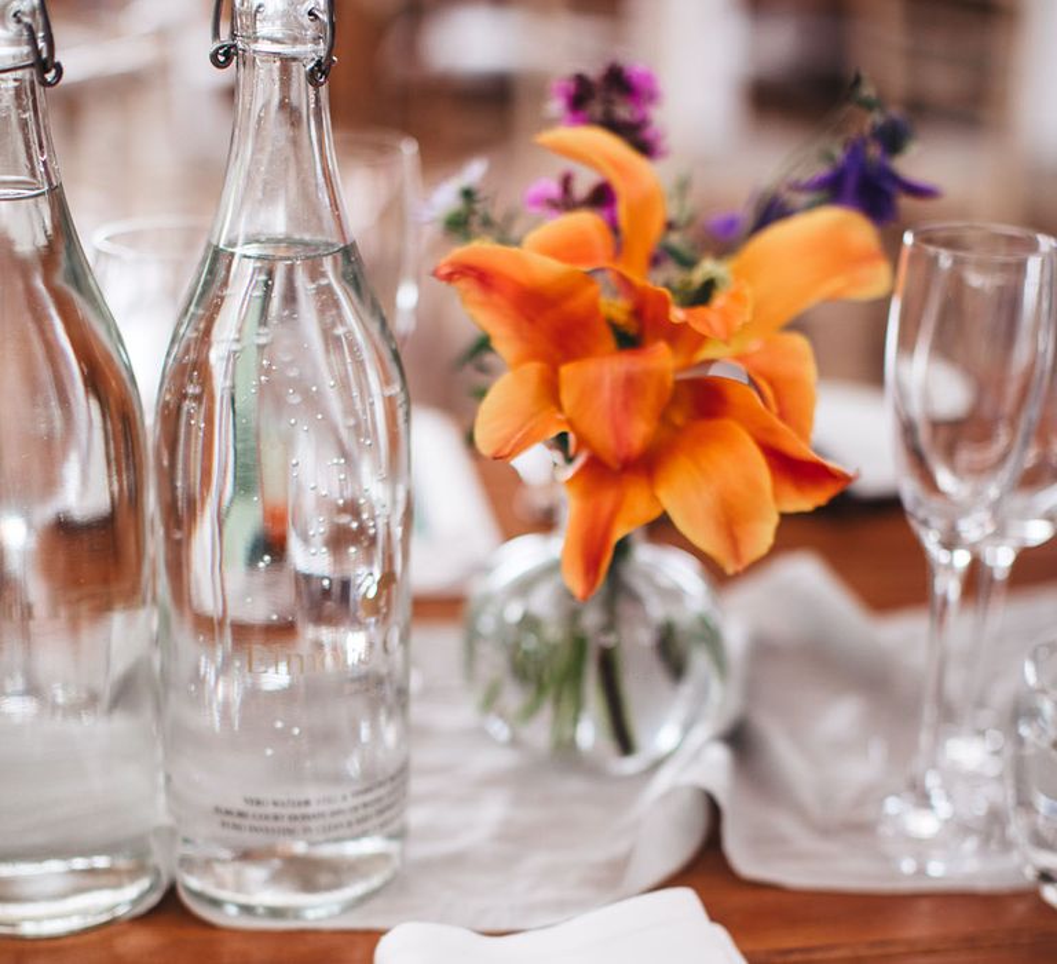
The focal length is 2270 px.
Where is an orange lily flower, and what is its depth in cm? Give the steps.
Position in the image: (669, 367)
Endpoints: (529, 234), (814, 507)
Apparent span = sqrt((814 - 529)^2 + (507 - 234)^2) = 395 px
True span: about 14.1 cm
Distance from the camera = focal length * true span / apparent span = 2270 * 14.1 / 395 = 81.0 cm
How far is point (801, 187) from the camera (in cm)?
91.2
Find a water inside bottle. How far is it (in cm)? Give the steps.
Position in the image: (285, 581)
Endpoints: (285, 240), (291, 912)
Apparent span = sqrt((291 - 285)^2 + (912 - 240)^2) = 672 px
True span: about 24.2 cm
Distance from the camera = focal length * true span / apparent span = 2270 * 24.2 / 672 = 81.7 cm
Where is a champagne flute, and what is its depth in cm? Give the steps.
Position in the image: (384, 216)
Endpoints: (373, 128), (403, 346)
Apparent span = sqrt((403 - 373)^2 + (346 - 128)^2) = 220 px
True span: about 9.5 cm
Distance from the camera = focal length * true span / apparent span = 2270 * 9.5 / 220 = 98.0 cm
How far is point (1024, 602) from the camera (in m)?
1.12
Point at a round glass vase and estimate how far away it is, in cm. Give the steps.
Position in the image: (596, 653)
Endpoints: (467, 639), (725, 669)
Apparent span = sqrt((725 - 467)^2 + (669 - 639)^2) = 260 px
True span: about 11.0 cm
Distance from the camera = focal length * true span / apparent span = 2270 * 11.0 / 260 = 96.0 cm
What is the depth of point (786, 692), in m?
1.03
